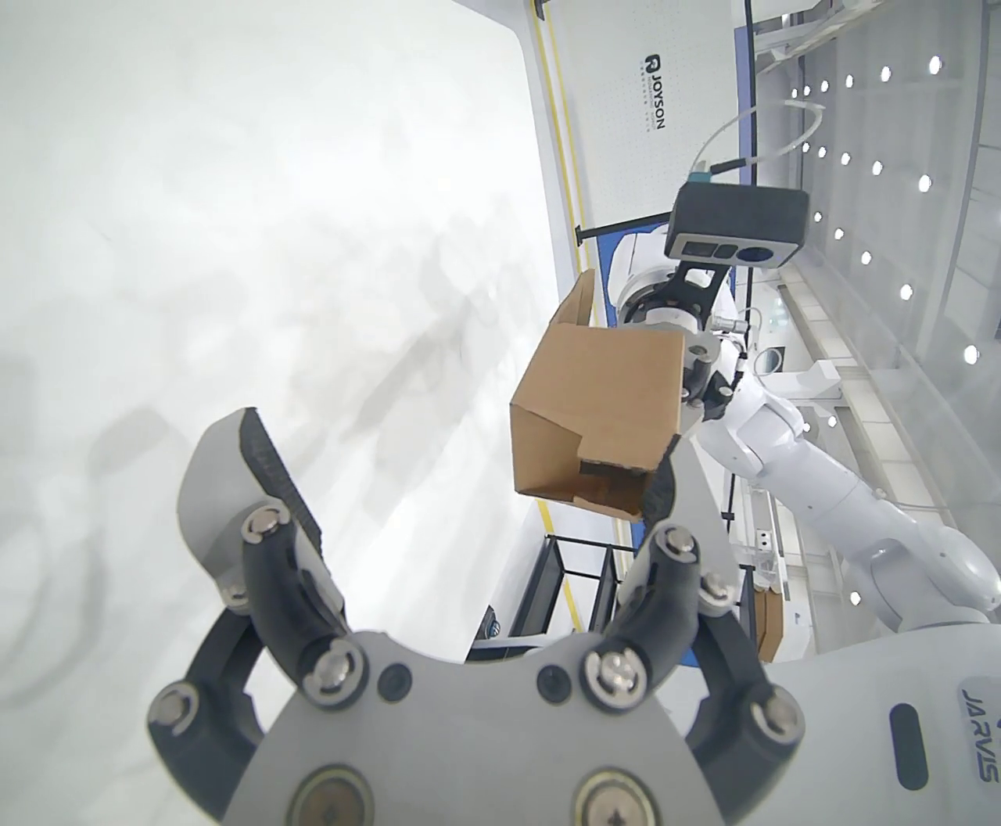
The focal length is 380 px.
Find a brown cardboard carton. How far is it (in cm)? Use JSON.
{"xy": [596, 405], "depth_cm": 18.2}
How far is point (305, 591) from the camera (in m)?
0.065
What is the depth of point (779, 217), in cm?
18.3
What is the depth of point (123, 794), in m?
0.133
